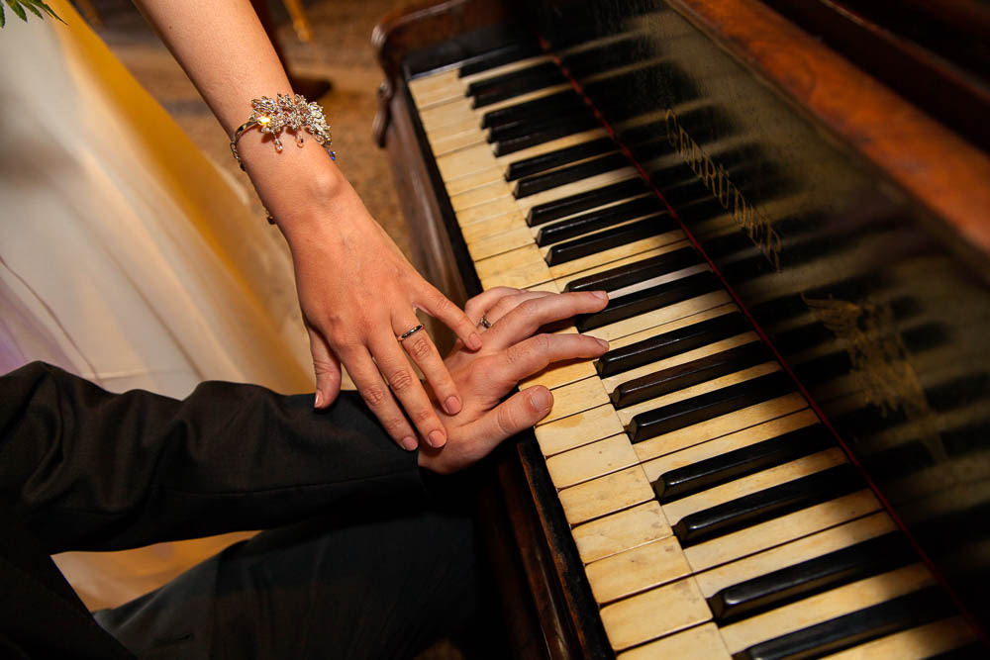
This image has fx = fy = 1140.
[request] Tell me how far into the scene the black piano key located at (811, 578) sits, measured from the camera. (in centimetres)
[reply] around 49.7 cm
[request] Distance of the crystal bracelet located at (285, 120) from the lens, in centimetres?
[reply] around 65.4 cm
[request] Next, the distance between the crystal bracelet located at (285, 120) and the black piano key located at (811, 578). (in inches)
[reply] around 14.9 in
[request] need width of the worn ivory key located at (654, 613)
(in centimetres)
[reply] around 2.0 cm
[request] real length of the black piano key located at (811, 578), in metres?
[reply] around 0.091 m
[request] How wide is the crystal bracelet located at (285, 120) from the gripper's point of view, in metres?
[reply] around 0.054 m
